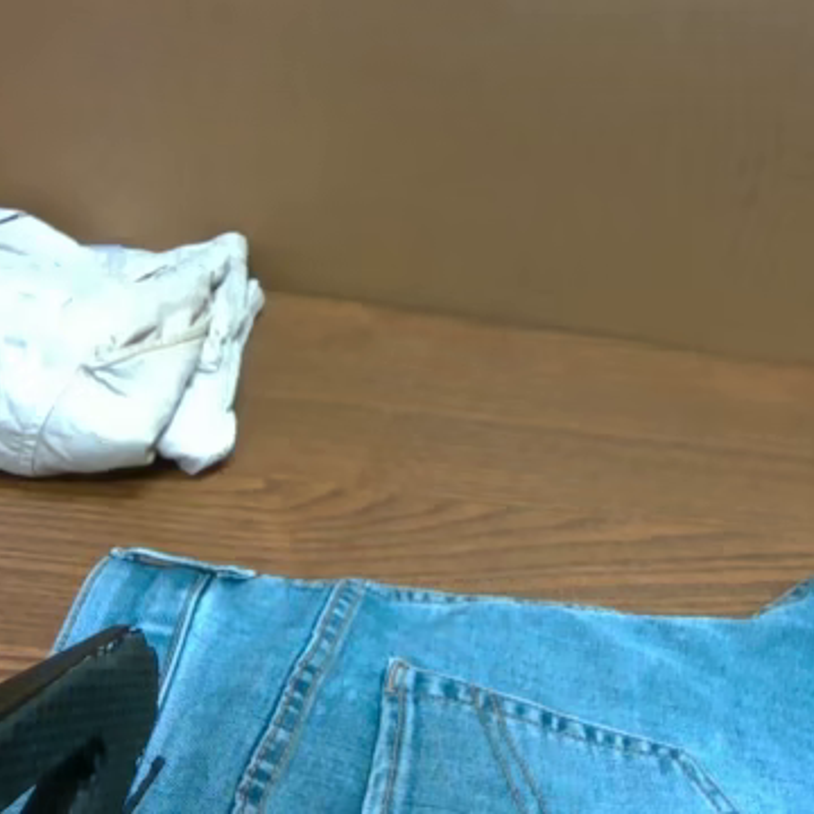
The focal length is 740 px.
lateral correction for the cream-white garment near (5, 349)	Left
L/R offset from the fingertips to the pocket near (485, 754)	Left 0.9 centimetres
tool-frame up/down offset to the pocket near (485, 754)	Down 14.9 centimetres
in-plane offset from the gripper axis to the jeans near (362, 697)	Left 5.4 centimetres, down 14.1 centimetres
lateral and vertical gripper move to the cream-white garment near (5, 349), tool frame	Left 25.1 centimetres, down 6.0 centimetres
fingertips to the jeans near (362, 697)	19.5 centimetres
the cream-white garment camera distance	36.1 centimetres
